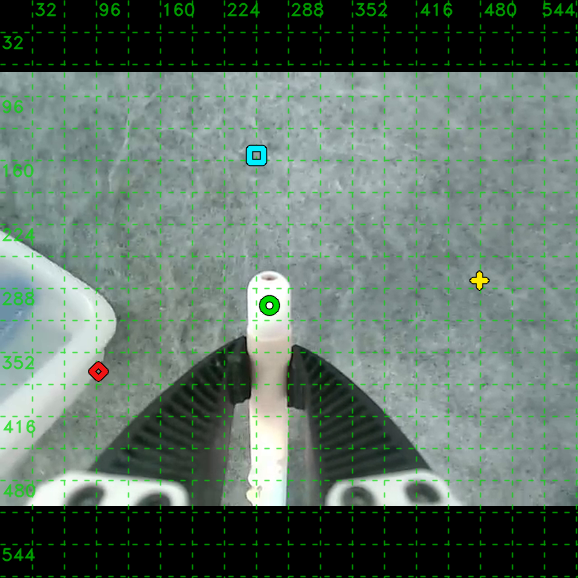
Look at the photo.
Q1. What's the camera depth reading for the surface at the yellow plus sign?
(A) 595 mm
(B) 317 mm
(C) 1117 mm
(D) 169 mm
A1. D

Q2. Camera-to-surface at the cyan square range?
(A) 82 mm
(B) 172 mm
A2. B

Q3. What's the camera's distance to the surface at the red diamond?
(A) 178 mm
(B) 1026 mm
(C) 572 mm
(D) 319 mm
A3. A

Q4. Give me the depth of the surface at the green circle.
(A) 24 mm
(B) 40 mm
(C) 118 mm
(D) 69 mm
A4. C

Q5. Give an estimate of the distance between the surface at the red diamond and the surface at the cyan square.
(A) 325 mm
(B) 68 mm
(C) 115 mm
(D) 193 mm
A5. C

